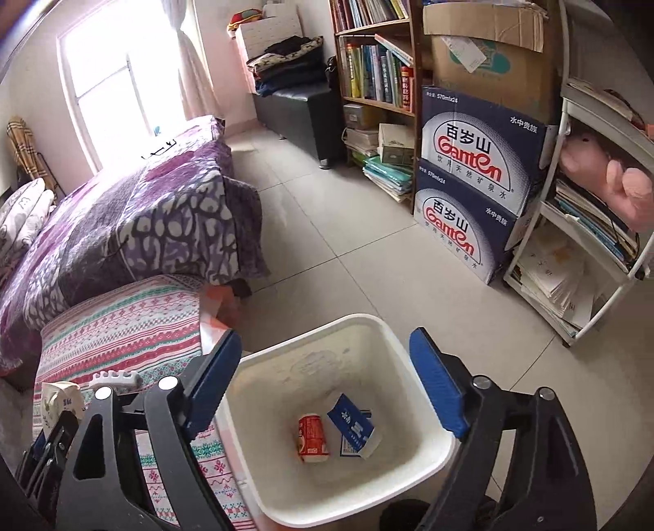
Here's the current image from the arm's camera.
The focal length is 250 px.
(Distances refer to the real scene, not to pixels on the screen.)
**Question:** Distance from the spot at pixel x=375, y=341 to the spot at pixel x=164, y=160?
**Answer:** around 34.7 inches

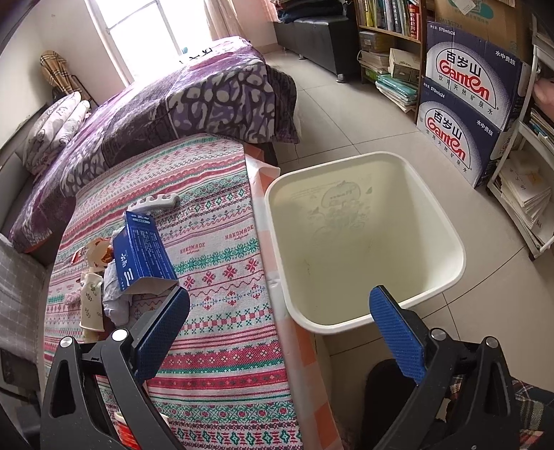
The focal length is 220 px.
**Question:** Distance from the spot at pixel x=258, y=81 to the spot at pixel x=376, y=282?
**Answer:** around 21.4 inches

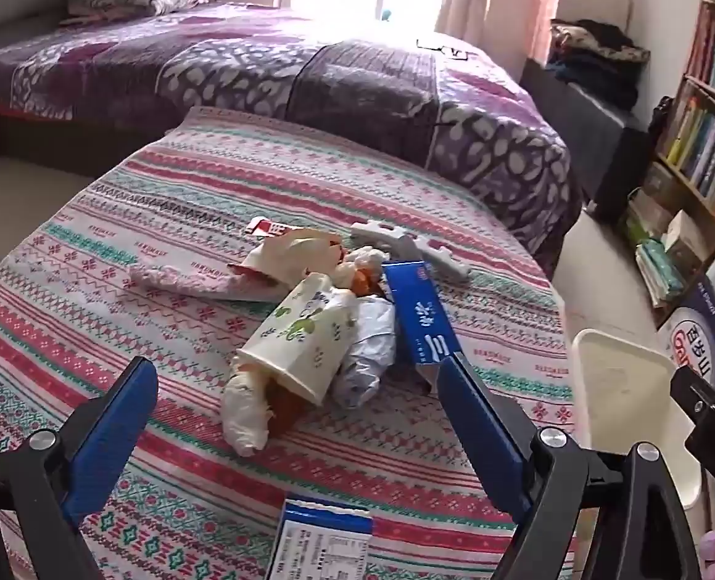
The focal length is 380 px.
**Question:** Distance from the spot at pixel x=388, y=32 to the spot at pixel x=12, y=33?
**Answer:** around 64.2 inches

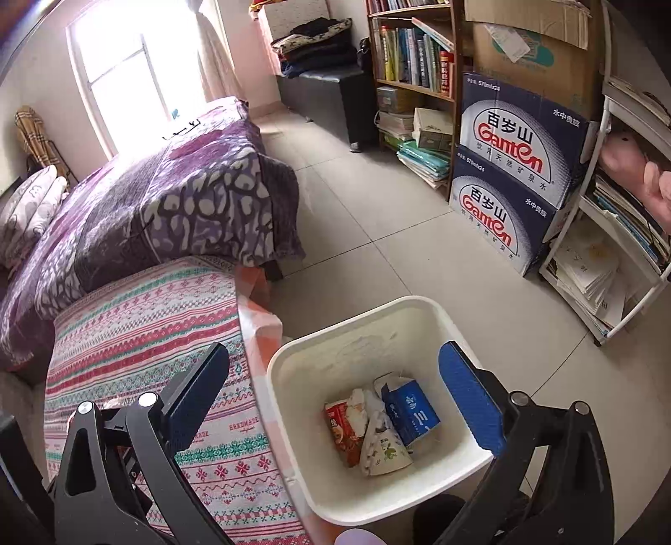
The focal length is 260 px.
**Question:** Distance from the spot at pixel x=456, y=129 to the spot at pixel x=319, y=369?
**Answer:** around 28.8 inches

